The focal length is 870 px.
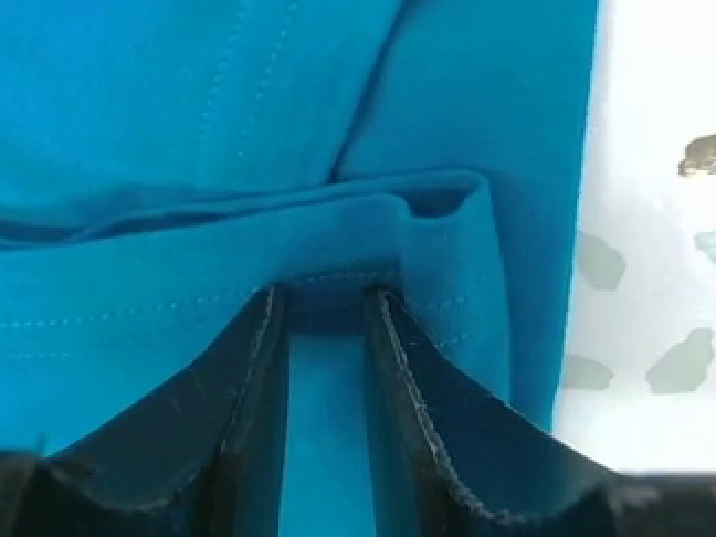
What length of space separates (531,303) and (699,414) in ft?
0.117

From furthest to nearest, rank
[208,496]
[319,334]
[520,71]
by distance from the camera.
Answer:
1. [319,334]
2. [520,71]
3. [208,496]

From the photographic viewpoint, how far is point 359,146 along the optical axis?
0.456 feet

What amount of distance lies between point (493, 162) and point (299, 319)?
0.043 metres

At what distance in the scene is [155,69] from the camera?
0.140 m

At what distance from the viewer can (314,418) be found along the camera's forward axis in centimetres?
15.9

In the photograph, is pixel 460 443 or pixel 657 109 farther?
pixel 657 109

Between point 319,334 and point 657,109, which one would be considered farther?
point 319,334

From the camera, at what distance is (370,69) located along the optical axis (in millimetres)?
132

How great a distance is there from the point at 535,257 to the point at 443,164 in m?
0.021

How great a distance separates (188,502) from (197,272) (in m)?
0.089

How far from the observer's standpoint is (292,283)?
147 mm

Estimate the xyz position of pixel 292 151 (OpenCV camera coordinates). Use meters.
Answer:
(-0.011, -0.019, 0.139)

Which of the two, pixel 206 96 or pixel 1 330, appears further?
pixel 1 330

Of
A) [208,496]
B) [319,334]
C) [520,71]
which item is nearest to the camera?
[208,496]

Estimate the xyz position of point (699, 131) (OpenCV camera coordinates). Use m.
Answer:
(0.052, -0.021, 0.131)

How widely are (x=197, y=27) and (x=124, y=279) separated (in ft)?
0.153

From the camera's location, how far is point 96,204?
0.153 m

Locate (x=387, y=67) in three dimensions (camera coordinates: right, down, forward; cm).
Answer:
(0.5, -3.1, 13.3)

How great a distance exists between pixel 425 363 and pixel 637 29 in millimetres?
60

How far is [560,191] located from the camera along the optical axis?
136mm

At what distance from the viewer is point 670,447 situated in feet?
0.509

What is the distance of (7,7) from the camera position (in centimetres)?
14.2
